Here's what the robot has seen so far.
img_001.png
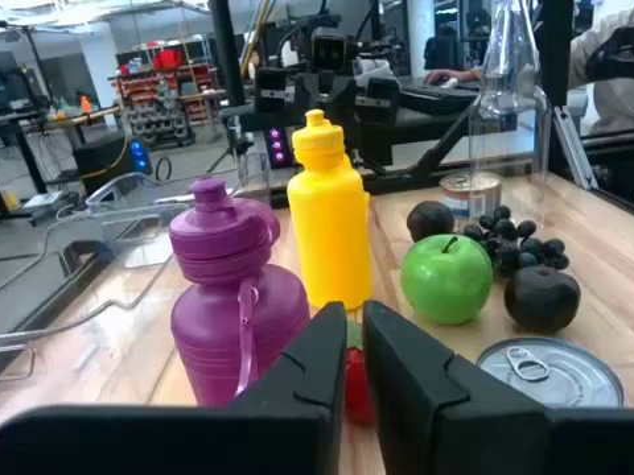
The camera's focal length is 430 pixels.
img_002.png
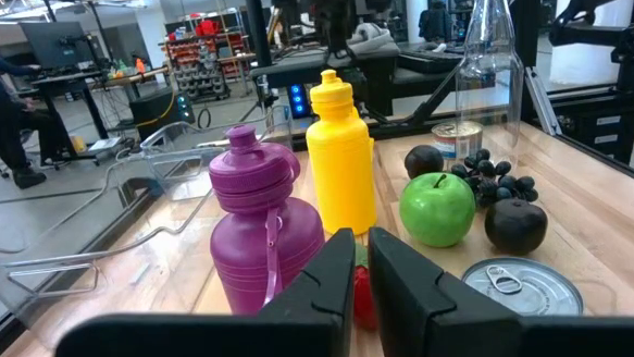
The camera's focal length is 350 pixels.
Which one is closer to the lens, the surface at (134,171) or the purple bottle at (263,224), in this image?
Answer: the purple bottle at (263,224)
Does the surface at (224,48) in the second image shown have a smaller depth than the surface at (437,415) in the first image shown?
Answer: no
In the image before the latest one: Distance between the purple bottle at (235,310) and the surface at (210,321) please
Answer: 13 millimetres
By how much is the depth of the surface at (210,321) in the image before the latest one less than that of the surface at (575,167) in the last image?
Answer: 305 millimetres
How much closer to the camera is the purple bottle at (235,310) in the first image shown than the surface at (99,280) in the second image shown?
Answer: 242 millimetres
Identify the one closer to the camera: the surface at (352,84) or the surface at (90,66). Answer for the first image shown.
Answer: the surface at (352,84)
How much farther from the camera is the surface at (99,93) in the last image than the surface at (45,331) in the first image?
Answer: 4534 millimetres
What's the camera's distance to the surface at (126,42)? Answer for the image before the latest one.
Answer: 4716 millimetres
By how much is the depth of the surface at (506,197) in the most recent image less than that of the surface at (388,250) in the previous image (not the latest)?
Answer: 151 millimetres
